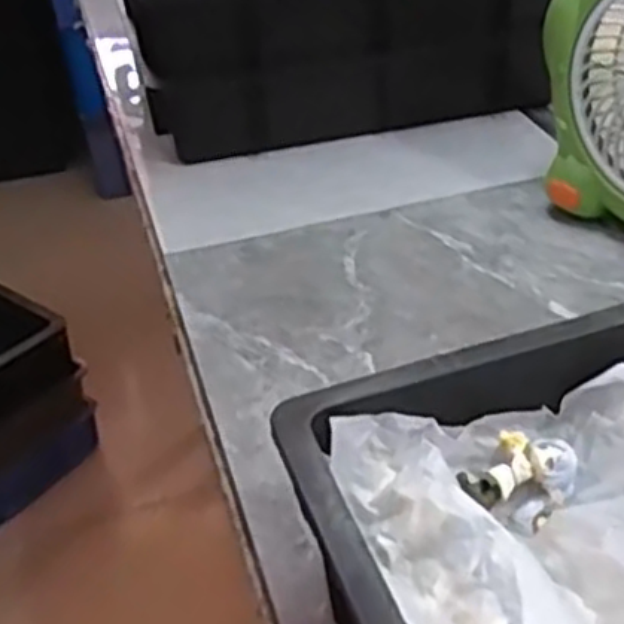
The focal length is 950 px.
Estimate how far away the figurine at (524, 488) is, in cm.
50.3
